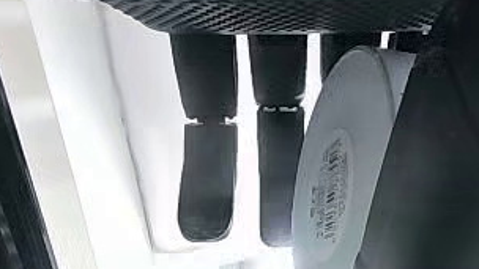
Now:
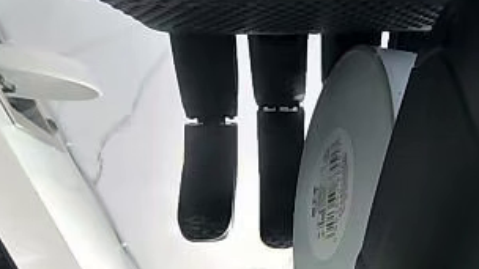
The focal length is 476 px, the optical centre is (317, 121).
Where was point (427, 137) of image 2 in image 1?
on the gripper
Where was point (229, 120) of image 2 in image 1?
on the gripper
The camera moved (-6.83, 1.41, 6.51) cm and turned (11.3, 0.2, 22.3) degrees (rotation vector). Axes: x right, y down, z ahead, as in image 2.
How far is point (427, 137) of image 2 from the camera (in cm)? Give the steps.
In image 1: it moves with the camera, so can't triangulate
Estimated depth ≈ 6.7 cm
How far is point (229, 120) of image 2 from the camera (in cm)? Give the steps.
In image 1: it moves with the camera, so can't triangulate
Estimated depth ≈ 16.2 cm
